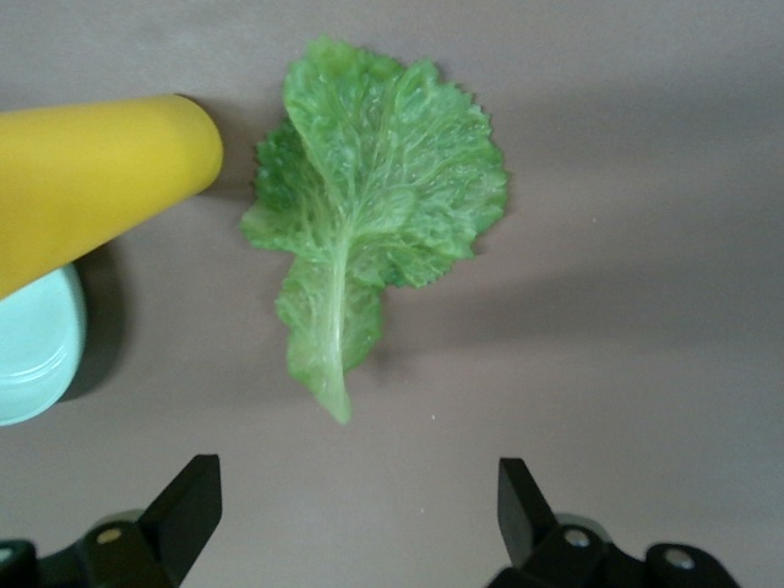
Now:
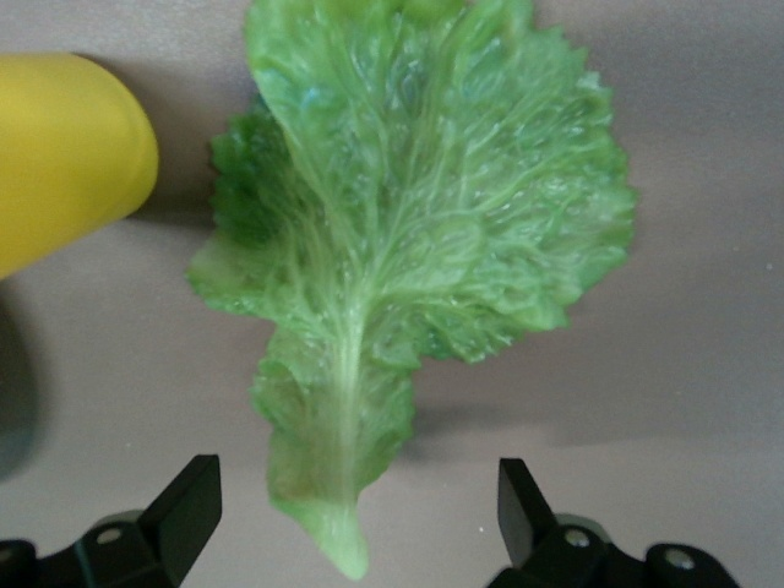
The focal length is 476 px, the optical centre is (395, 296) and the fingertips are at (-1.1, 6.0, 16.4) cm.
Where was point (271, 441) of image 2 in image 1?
[289, 336]
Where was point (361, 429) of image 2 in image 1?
[347, 324]
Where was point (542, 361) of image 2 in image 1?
[463, 286]
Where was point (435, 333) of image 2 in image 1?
[395, 268]
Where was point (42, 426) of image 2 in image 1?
[124, 346]
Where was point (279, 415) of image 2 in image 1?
[295, 317]
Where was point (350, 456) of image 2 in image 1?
[339, 339]
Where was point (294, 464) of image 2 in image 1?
[304, 348]
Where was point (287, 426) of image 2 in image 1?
[299, 325]
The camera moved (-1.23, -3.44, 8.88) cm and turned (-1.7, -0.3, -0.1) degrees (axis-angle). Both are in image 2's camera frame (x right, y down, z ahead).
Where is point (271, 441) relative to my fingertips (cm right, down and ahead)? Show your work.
Match in image 1: (289, 336)
Lens distortion: small
Corrected for the turn = (289, 336) rotated by (1.7, 0.3, 0.1) degrees = (292, 322)
Shift in y = 322 − 441 = -119 px
Pixels from centre = 322 − 296 = 26 px
Depth = (focal length × move down − pixels from centre × move ahead) ÷ shift = (476 × (-3.44) − 26 × 8.88) ÷ (-119) = (-1637.44 − 230.88) ÷ (-119) = -1868.32 ÷ (-119) = 15.7 cm
Right of the camera = (x − centre x) × depth ÷ focal length = (271 − 395) × 15.7 ÷ 476 = -4.1 cm
Down from the camera = (y − centre y) × depth ÷ focal length = (441 − 296) × 15.7 ÷ 476 = 4.8 cm
Offset = (right, down, depth) − fingertips = (-4.1, 4.8, 15.7) − (-1.1, 6.0, 16.4) = (-3.0, -1.2, -0.7) cm
Is that point where the fingertips would close? maybe
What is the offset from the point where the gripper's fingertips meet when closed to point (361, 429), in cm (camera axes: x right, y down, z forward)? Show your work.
Match in image 1: (347, 324)
Lens distortion: small
Corrected for the turn = (347, 324) rotated by (1.7, 0.3, 0.1) degrees = (350, 310)
Shift in y = 310 − 429 = -119 px
Pixels from centre = 310 − 296 = 14 px
Depth = (focal length × move down − pixels from centre × move ahead) ÷ shift = (476 × (-3.44) − 14 × 8.88) ÷ (-119) = (-1637.44 − 124.32) ÷ (-119) = -1761.76 ÷ (-119) = 14.8 cm
Right of the camera = (x − centre x) × depth ÷ focal length = (361 − 395) × 14.8 ÷ 476 = -1.1 cm
Down from the camera = (y − centre y) × depth ÷ focal length = (429 − 296) × 14.8 ÷ 476 = 4.1 cm
Offset = (right, down, depth) − fingertips = (-1.1, 4.1, 14.8) − (-1.1, 6.0, 16.4) = (0.0, -1.9, -1.6) cm
Is that point where the fingertips would close? no
